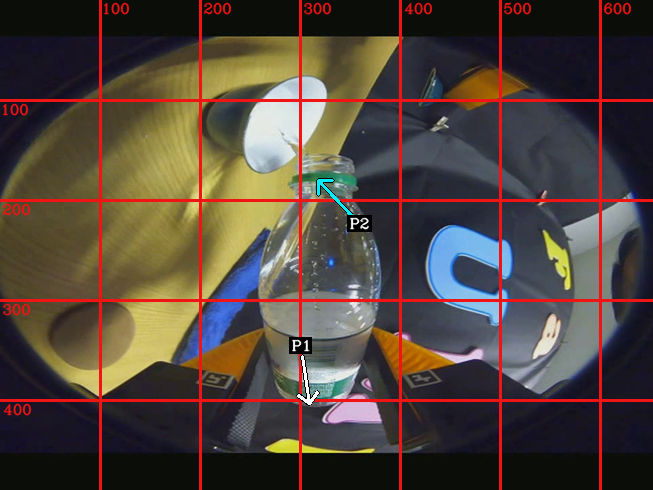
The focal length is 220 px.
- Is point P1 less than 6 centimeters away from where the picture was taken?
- no
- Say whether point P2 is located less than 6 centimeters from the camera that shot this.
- no
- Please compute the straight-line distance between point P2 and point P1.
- 15 centimeters
